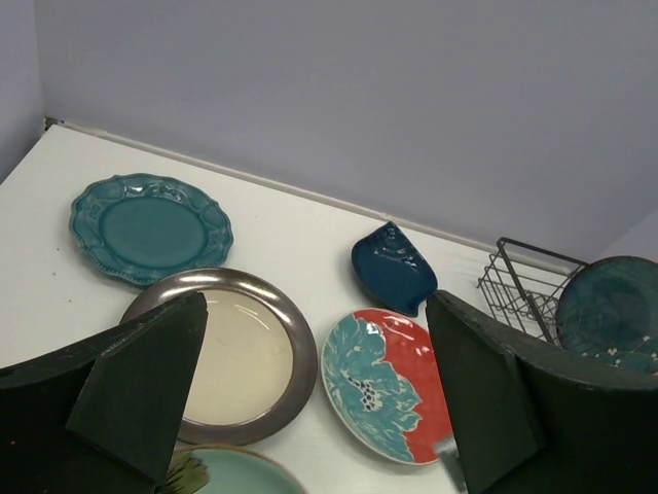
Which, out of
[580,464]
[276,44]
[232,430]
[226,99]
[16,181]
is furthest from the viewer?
[226,99]

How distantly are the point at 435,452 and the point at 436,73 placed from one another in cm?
55.6

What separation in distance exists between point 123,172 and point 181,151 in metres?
0.127

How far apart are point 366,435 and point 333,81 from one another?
1.708 feet

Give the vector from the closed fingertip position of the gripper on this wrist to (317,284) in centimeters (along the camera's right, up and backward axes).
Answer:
(-1.6, -3.1, -46.1)

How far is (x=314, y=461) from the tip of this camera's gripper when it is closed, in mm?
349

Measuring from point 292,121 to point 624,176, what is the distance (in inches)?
26.84

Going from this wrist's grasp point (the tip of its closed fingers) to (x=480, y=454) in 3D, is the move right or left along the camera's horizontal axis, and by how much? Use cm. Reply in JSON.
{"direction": "right", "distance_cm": 4.3}

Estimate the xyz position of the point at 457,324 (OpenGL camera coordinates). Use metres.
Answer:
(0.037, -0.021, -0.118)

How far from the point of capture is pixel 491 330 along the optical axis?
10.1 cm

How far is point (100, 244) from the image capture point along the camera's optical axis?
1.612 ft

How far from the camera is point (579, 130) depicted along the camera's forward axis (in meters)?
0.733

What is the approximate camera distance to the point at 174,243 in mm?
548

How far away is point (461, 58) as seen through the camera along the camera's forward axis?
2.071ft

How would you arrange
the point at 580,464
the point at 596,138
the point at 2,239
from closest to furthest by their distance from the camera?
the point at 580,464 → the point at 2,239 → the point at 596,138

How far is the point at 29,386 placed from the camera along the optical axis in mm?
65

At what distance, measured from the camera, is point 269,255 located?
0.613 meters

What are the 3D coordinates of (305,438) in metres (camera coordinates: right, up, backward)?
(-0.029, -0.206, -0.443)

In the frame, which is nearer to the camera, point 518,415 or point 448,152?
point 518,415

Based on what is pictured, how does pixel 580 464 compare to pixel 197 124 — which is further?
pixel 197 124

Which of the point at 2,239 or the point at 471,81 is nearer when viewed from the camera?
the point at 2,239

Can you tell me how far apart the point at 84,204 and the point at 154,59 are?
0.251m

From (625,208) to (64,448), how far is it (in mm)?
1073

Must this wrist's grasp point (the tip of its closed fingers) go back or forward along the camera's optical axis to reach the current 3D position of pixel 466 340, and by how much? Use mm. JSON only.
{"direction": "back", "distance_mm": 39}

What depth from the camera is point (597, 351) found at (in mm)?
685

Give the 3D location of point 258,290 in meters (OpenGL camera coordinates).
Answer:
(-0.096, -0.049, -0.526)

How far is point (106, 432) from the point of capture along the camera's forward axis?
85 millimetres
